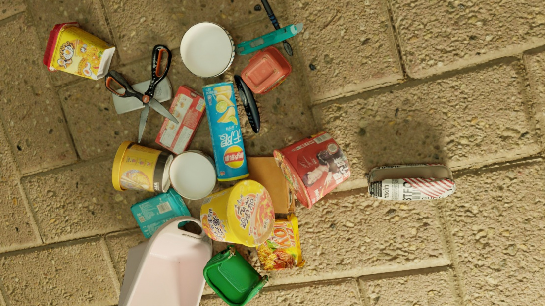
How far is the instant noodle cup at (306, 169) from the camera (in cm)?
91.7
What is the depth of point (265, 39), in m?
0.942
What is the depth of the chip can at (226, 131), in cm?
98.8
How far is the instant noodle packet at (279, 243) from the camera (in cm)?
102.9
